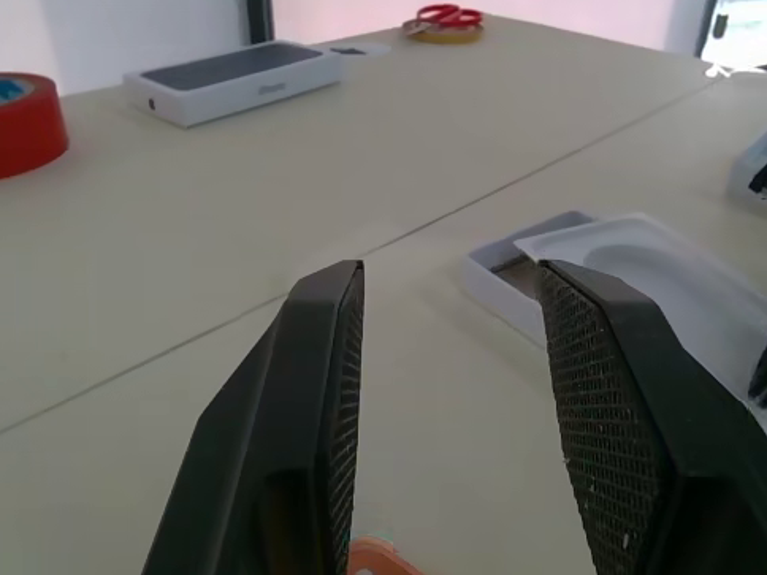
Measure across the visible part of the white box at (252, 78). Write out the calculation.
Real span ≈ 19.9 cm
Opposite edges: (134, 105), (341, 58)
Span in pixels = √((341 − 134)² + (105 − 58)²) = 212 px
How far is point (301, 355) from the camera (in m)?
0.07
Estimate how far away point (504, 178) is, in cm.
44.4
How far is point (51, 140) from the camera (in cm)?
46.4
